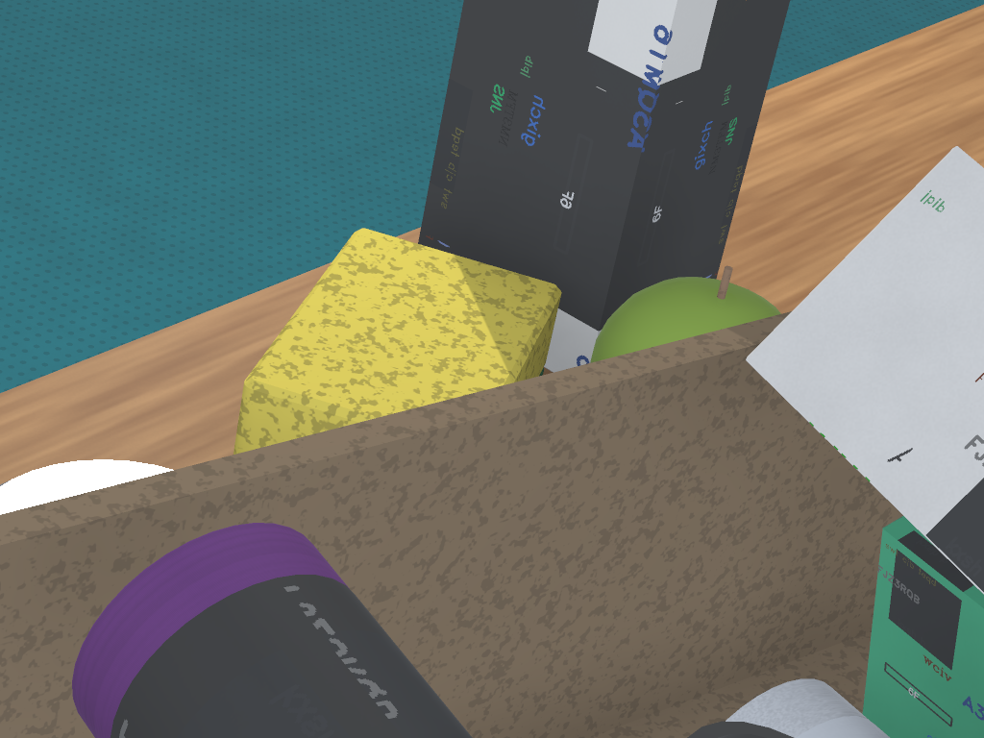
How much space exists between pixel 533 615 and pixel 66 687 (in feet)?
0.434

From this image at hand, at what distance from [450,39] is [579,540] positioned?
243.8 centimetres

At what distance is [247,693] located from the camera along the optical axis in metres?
0.412

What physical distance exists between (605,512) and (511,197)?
21.5cm

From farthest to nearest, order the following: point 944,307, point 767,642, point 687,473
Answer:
point 767,642
point 687,473
point 944,307

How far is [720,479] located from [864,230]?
1.103ft

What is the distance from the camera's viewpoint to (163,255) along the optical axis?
2.399 metres

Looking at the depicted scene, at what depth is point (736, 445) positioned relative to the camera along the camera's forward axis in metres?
0.597

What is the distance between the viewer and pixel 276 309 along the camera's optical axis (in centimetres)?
78.7

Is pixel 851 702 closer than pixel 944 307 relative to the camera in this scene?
No

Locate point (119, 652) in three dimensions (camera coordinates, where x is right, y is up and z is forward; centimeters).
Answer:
(-6.6, -5.1, 42.7)

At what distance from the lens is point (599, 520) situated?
1.894 ft

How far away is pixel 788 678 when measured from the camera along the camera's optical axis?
0.663 meters

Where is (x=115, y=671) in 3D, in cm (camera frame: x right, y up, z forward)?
(-6.7, -5.4, 42.7)

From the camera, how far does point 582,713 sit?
2.028 feet

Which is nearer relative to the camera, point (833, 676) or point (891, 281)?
point (891, 281)

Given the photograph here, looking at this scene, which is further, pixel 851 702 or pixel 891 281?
pixel 851 702

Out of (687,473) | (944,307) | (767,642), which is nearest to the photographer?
(944,307)

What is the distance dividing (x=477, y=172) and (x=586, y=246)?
1.85 inches

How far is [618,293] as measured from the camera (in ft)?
2.508

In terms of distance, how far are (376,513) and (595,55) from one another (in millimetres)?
250

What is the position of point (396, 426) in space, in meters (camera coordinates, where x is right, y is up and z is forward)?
(-0.021, -0.012, 0.520)

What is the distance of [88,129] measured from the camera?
2.598 meters
